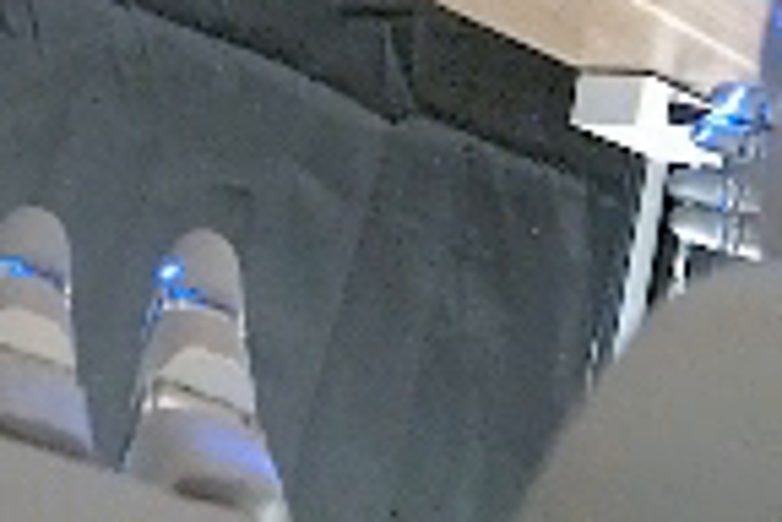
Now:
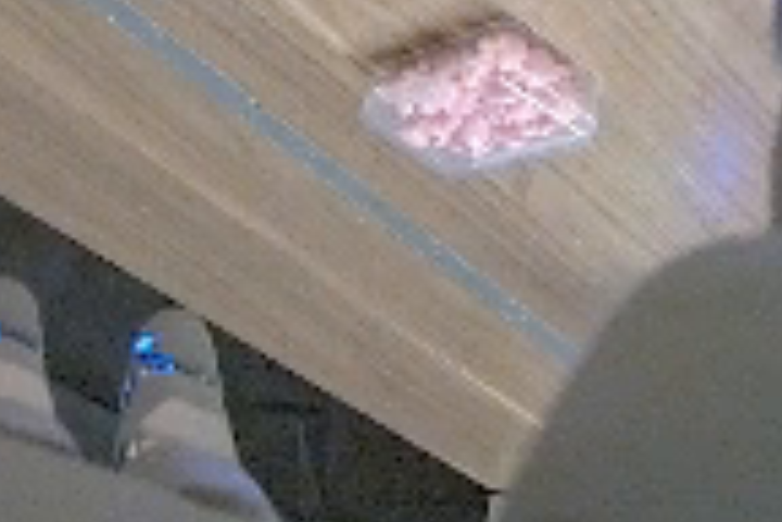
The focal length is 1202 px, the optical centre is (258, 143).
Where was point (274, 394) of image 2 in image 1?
out of view
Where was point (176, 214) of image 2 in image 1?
out of view
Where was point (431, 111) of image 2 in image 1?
out of view
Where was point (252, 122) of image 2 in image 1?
out of view
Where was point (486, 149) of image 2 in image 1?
out of view
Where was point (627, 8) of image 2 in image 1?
out of view
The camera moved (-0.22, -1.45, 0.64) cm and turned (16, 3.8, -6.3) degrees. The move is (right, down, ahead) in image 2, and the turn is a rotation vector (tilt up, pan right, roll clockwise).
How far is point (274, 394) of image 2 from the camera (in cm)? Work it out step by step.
Match in image 1: out of view, so can't triangulate
Depth ≈ 102.7 cm
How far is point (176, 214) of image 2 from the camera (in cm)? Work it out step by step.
Match in image 1: out of view, so can't triangulate
Depth ≈ 64.7 cm
